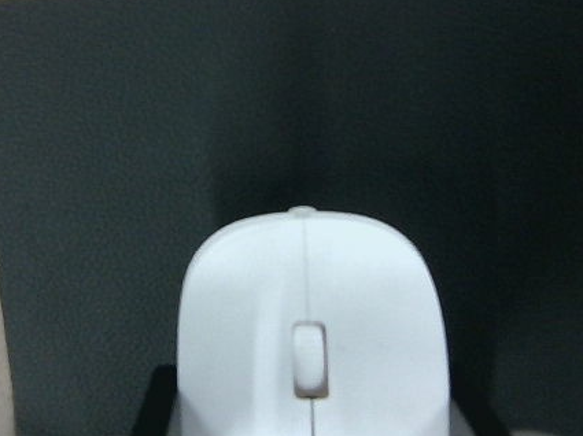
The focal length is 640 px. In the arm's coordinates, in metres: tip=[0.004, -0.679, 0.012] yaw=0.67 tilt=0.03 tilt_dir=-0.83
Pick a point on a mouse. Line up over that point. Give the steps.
Mouse: pixel (313, 355)
Where the gripper would land: (306, 396)
Offset right in the image ≈ 0.000 m
Offset up in the image ≈ 0.021 m
Image right, in the arm's axes = (cos(yaw), sin(yaw)) = (cos(0.67), sin(0.67)) = (0.784, 0.621)
Image up, in the arm's axes = (-sin(yaw), cos(yaw)) = (-0.621, 0.784)
Move = offset right * image right + offset up * image up = 0.000 * (0.784, 0.621) + 0.021 * (-0.621, 0.784) = (-0.013, 0.016) m
Target = tip + move = (0.004, -0.679) + (-0.013, 0.016) = (-0.009, -0.663) m
Distance to move = sqrt((-0.013)^2 + 0.016^2) = 0.021 m
Already lined up (within 0.02 m)? 0.021 >= 0.02, so no
